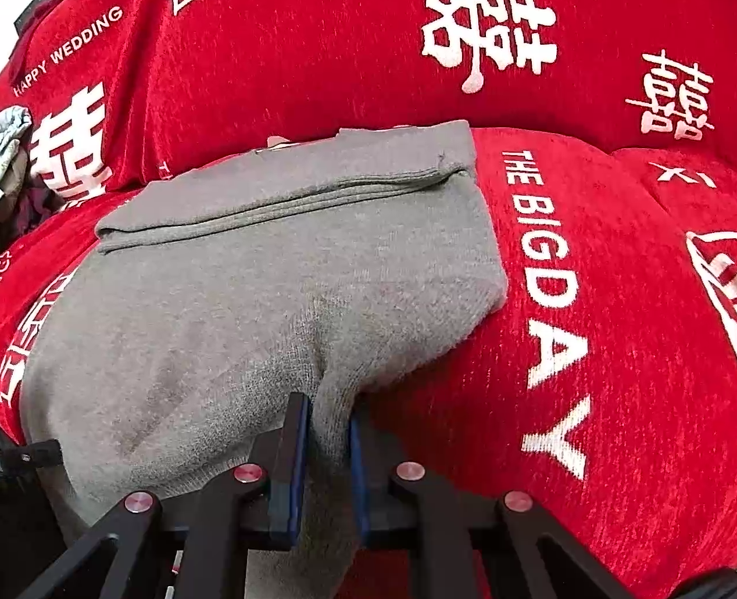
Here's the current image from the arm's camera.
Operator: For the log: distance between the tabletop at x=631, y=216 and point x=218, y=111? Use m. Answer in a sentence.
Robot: This photo doesn't show any tabletop.
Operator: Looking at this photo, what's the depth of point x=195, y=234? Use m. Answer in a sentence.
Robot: From the lens, point x=195, y=234 is about 0.284 meters away.
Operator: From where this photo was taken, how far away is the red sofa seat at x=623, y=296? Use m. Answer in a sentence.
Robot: From the lens, the red sofa seat at x=623, y=296 is about 0.175 meters away.
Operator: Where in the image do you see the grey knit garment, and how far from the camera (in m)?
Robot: x=287, y=278, 0.222 meters
